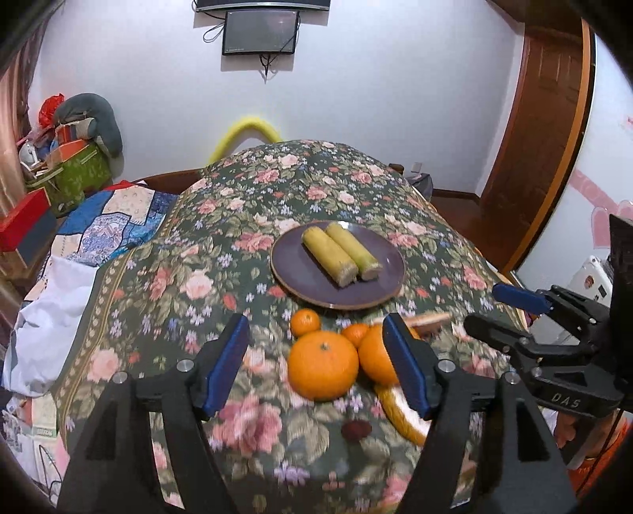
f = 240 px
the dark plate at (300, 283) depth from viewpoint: 0.307 m.
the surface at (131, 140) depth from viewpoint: 1.070 m.
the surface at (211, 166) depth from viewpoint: 0.733 m.
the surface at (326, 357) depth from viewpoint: 0.193 m.
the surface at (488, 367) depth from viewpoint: 0.228 m.
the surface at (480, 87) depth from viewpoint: 1.270 m.
